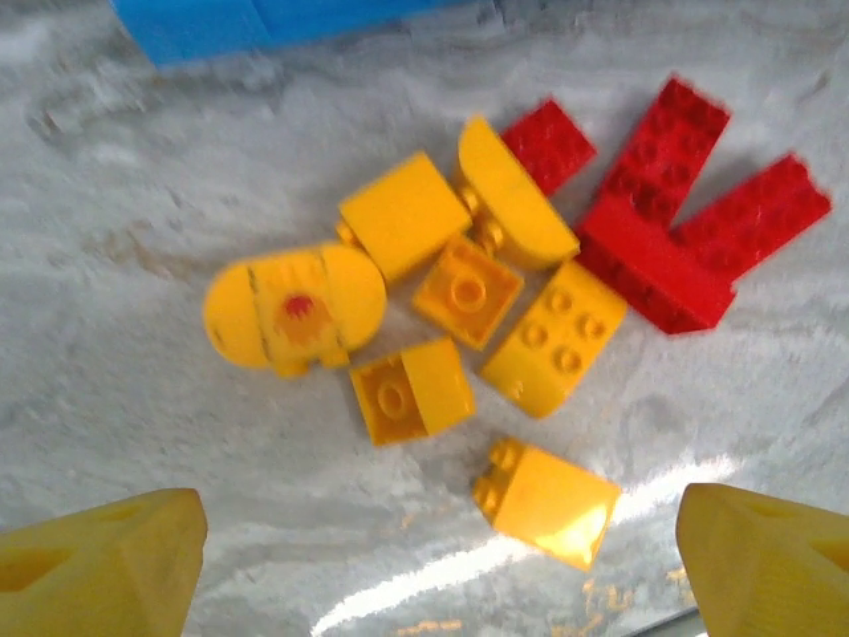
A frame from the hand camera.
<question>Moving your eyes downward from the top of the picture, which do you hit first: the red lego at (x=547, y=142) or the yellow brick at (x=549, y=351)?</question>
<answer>The red lego.</answer>
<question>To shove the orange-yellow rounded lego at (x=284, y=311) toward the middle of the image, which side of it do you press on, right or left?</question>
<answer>Left.</answer>
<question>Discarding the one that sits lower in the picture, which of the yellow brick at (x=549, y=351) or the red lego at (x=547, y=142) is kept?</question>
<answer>The red lego.</answer>
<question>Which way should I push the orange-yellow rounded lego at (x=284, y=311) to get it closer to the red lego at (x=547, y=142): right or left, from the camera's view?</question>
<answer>Right.</answer>
